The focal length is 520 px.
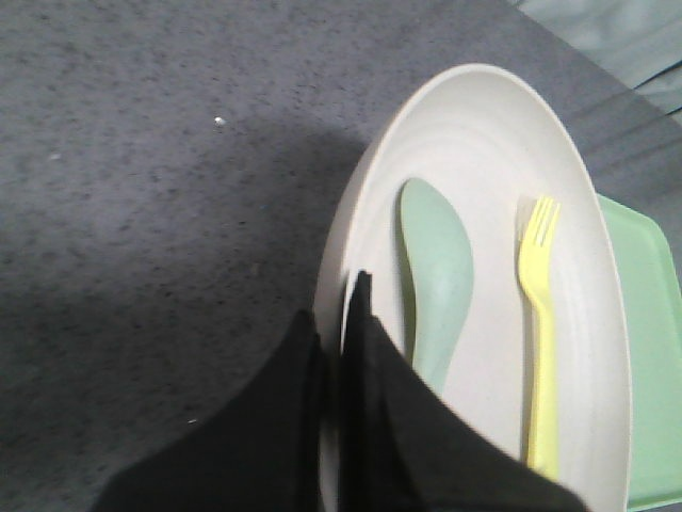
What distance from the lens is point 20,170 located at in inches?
8.49

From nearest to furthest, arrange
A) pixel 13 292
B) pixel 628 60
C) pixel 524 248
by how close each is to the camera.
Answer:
pixel 13 292
pixel 524 248
pixel 628 60

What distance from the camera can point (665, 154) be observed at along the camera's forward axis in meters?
0.69

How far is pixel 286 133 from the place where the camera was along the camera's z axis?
0.31 meters

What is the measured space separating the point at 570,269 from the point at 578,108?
0.35 m

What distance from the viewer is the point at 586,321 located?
0.912ft

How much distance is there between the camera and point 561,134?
252 millimetres

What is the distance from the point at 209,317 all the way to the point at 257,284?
3.1 centimetres

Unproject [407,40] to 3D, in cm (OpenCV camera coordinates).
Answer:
(5.2, -15.3, 41.7)

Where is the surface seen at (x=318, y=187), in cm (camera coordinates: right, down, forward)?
(-1.4, -2.7, 31.0)

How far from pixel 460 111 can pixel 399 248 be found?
0.07 m

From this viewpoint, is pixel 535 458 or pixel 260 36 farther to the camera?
pixel 260 36

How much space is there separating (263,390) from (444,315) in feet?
0.47

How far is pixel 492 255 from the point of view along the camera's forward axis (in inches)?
10.11

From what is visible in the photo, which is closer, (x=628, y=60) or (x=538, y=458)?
(x=538, y=458)

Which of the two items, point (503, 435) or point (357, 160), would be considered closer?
point (503, 435)

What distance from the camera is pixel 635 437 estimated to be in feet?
1.39

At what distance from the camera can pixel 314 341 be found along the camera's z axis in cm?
10.8

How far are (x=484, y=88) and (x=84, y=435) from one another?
0.690 ft

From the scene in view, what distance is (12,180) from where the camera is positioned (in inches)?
8.37

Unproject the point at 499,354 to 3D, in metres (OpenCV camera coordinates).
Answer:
(0.074, 0.058, 0.248)

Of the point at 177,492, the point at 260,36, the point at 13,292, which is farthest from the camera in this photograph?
the point at 260,36

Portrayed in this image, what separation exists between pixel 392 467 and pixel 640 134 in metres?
0.71
